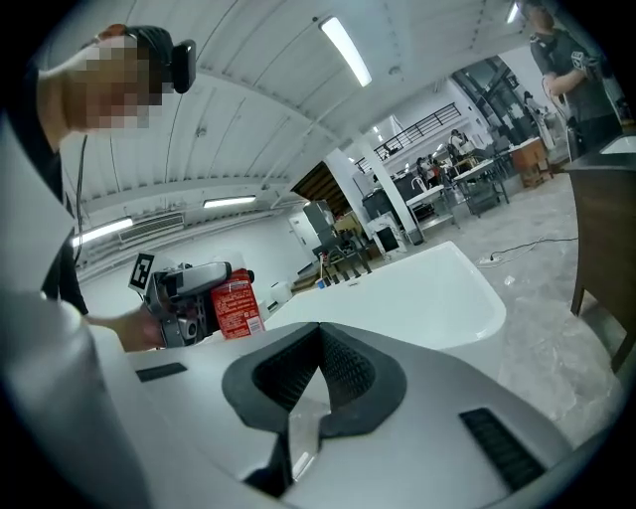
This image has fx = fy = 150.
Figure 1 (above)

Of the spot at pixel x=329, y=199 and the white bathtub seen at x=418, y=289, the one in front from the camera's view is the white bathtub seen at x=418, y=289.
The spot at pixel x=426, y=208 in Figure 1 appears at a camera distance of 2.75 m.
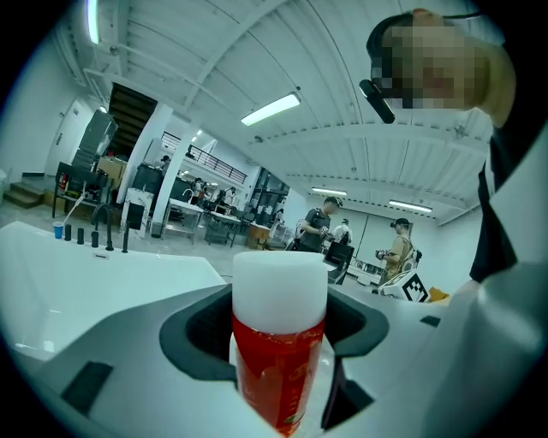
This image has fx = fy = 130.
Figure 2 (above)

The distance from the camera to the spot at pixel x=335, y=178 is 3.66 m.
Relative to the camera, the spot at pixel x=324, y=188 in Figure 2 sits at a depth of 4.09 m.
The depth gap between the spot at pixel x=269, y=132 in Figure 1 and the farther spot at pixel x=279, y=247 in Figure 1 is 2.94 m.
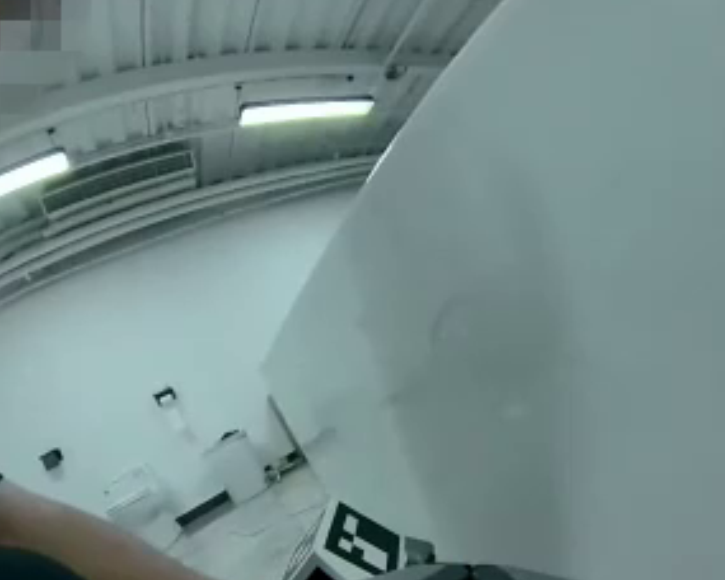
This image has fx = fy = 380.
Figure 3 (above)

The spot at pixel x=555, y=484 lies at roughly 0.28 m from the camera.
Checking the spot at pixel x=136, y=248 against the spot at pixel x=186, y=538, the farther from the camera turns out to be the spot at pixel x=136, y=248.
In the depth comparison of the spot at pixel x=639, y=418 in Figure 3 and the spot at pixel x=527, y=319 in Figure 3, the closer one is the spot at pixel x=639, y=418 in Figure 3.
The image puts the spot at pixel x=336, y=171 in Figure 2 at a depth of 3.26 m.
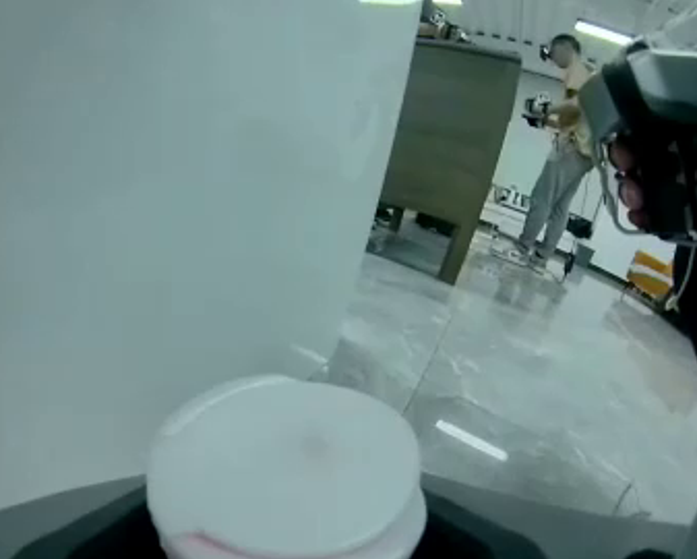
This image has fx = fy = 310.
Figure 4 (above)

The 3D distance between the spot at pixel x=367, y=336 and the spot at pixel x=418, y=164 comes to 0.69 m.
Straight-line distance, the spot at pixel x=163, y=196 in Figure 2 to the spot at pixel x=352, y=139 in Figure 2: 3.77 m.
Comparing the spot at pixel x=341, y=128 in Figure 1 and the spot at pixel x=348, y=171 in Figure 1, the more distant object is the spot at pixel x=348, y=171 in Figure 1.
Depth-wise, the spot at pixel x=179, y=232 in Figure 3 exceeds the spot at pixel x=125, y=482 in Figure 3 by 1.10 m.
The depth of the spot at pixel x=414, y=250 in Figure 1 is 2.43 m.
